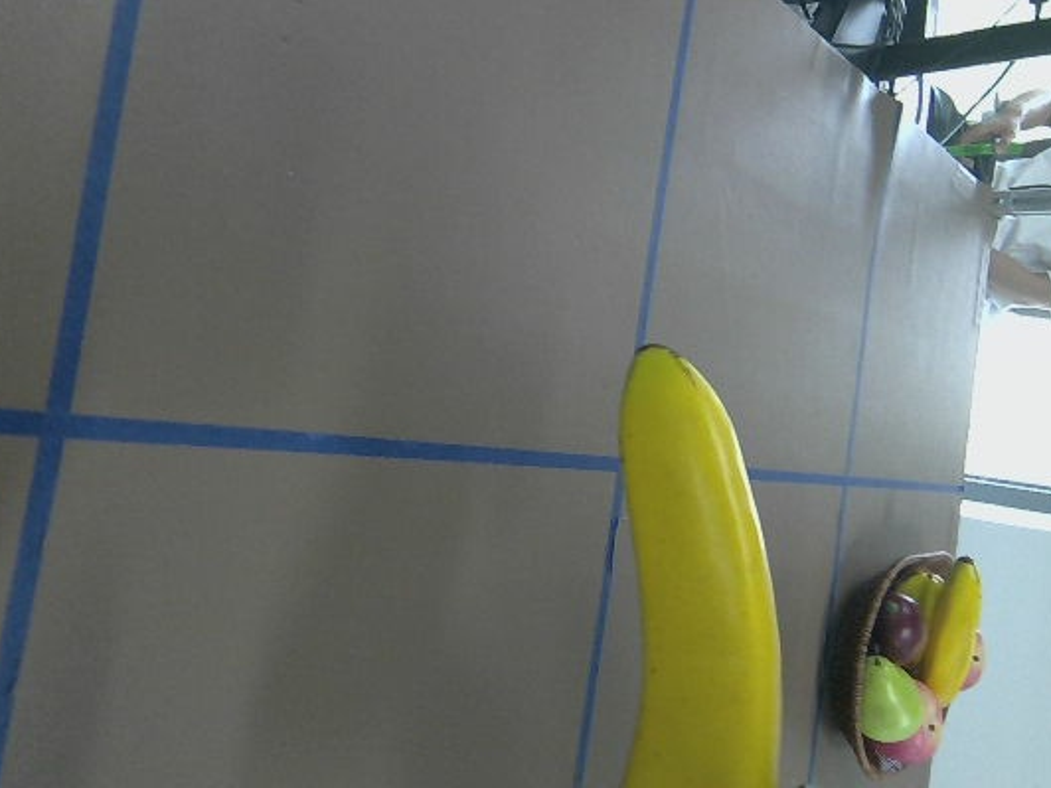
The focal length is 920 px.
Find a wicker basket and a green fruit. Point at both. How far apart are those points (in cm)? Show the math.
Wicker basket: at (852, 640), depth ≈ 91.7 cm
Green fruit: at (891, 694), depth ≈ 87.1 cm
Offset across the image ≈ 4.0 cm
Depth offset = 91.7 - 87.1 = 4.6 cm
Distance = sqrt(offset across the image^2 + depth offset^2) = sqrt(4.0^2 + 4.6^2) = 6.1 cm
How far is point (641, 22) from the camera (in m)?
0.626
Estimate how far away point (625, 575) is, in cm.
64.8
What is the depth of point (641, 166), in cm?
63.6
